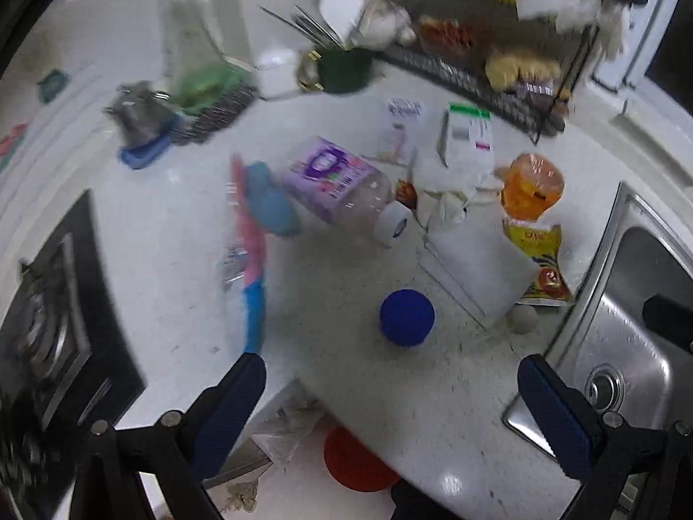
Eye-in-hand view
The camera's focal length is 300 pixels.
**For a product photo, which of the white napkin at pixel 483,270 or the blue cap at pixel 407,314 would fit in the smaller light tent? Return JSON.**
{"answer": "the blue cap"}

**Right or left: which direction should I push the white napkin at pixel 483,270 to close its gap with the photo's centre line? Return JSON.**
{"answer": "left"}

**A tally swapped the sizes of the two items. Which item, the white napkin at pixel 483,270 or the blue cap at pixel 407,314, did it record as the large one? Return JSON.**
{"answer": "the blue cap"}

